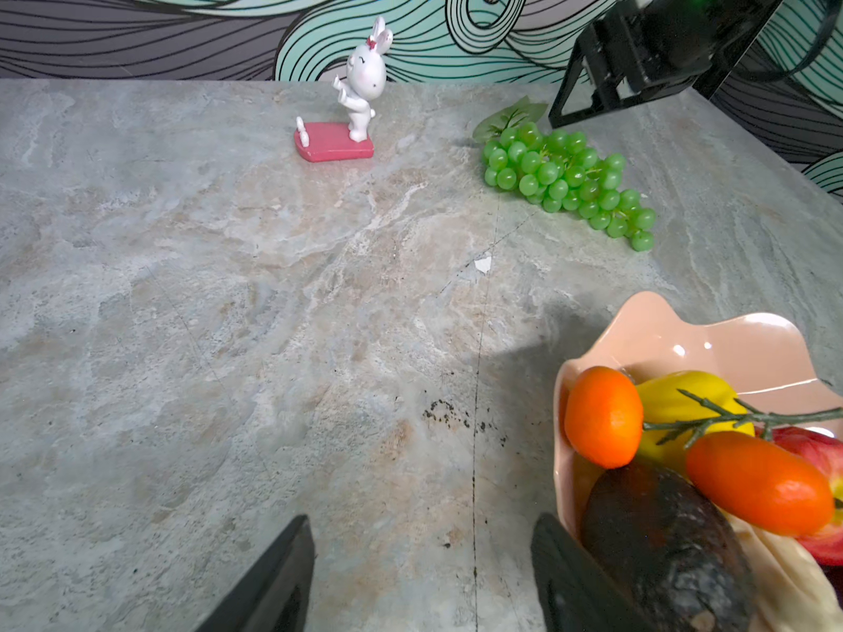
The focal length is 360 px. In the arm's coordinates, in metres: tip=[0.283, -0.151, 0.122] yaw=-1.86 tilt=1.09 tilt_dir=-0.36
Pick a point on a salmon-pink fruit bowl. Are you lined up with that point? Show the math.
Salmon-pink fruit bowl: at (751, 349)
Spot straight below the gripper: (387, 563)
Error right in the picture ≈ 0.237 m
Error up in the picture ≈ 0.112 m
Picture right, in the arm's axes = (cos(yaw), sin(yaw)) = (cos(-1.86), sin(-1.86)) = (-0.285, -0.958)
Picture up, in the arm's axes = (-sin(yaw), cos(yaw)) = (0.958, -0.285)
Move = error right * picture right + error up * picture up = 0.237 * (-0.285, -0.958) + 0.112 * (0.958, -0.285) = (0.040, -0.259) m
Goal = tip + move = (0.283, -0.151) + (0.040, -0.259) = (0.323, -0.410) m
Length of the move = sqrt(0.040^2 + (-0.259)^2) = 0.262 m
Lined up (within 0.02 m)? 0.262 >= 0.02, so no
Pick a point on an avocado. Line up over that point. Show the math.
Avocado: at (656, 534)
Spot straight below the gripper: (387, 563)
Error right in the picture ≈ 0.091 m
Error up in the picture ≈ 0.003 m
Picture right, in the arm's axes = (cos(yaw), sin(yaw)) = (cos(-1.86), sin(-1.86)) = (-0.285, -0.958)
Picture up, in the arm's axes = (-sin(yaw), cos(yaw)) = (0.958, -0.285)
Move = error right * picture right + error up * picture up = 0.091 * (-0.285, -0.958) + 0.003 * (0.958, -0.285) = (-0.023, -0.088) m
Goal = tip + move = (0.283, -0.151) + (-0.023, -0.088) = (0.260, -0.239) m
Length of the move = sqrt((-0.023)^2 + (-0.088)^2) = 0.091 m
Lined up already (within 0.02 m)? 0.091 >= 0.02, so no
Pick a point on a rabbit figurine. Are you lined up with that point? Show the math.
Rabbit figurine: at (361, 88)
Spot straight below the gripper: (387, 563)
Error right in the picture ≈ -0.046 m
Error up in the picture ≈ 0.340 m
Picture right, in the arm's axes = (cos(yaw), sin(yaw)) = (cos(-1.86), sin(-1.86)) = (-0.285, -0.958)
Picture up, in the arm's axes = (-sin(yaw), cos(yaw)) = (0.958, -0.285)
Move = error right * picture right + error up * picture up = -0.046 * (-0.285, -0.958) + 0.340 * (0.958, -0.285) = (0.339, -0.053) m
Goal = tip + move = (0.283, -0.151) + (0.339, -0.053) = (0.622, -0.204) m
Length of the move = sqrt(0.339^2 + (-0.053)^2) = 0.343 m
Lined up (within 0.02 m)? 0.343 >= 0.02, so no
